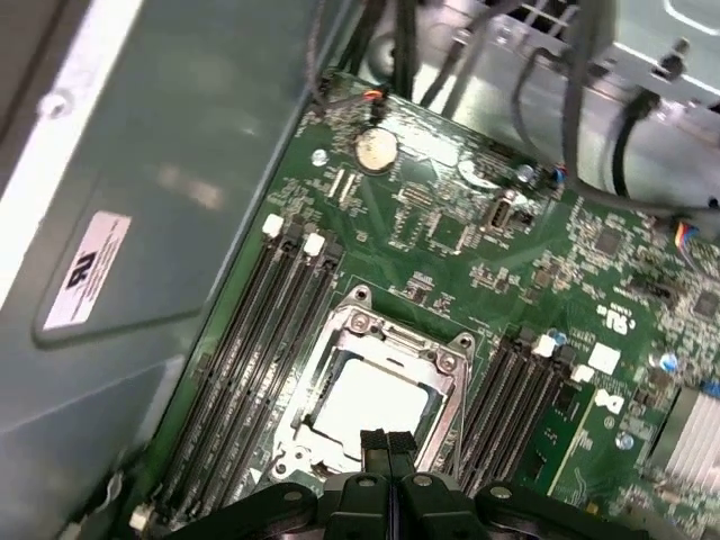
- How far away from the viewer does the pale silvery cpu at 370,403 sit?
- 20.9cm
- How far off is the spot at pixel 23,423 from the pale silvery cpu at 370,403?
- 13.5cm
- please estimate depth for the cpu cover at 392,334
- 21.2cm
- The spot at pixel 486,242 to the cpu cover at 392,334, how far?
- 6.5cm
- From the camera's viewpoint, is the spot at pixel 10,343 closer in than the spot at pixel 486,242?
- Yes
- Find the distance between the spot at pixel 678,47 and the camera.
- 13.6cm
- Is the distance from the camera to the spot at pixel 23,423 smaller than the distance from the camera to the spot at pixel 102,459?
- Yes
- Depth of the spot at pixel 43,187 from the viewer?
- 6.9cm
